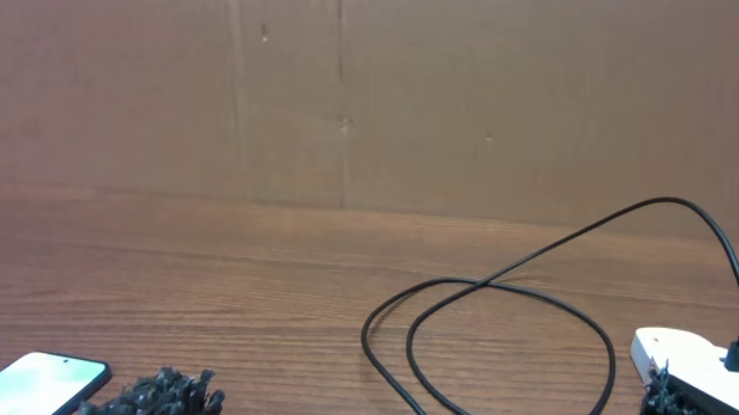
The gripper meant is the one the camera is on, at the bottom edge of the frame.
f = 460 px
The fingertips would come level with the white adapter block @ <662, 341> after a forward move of 22.6 cm.
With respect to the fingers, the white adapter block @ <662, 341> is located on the right.
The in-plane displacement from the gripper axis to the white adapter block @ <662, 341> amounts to 19.0 cm right and 16.4 cm down.
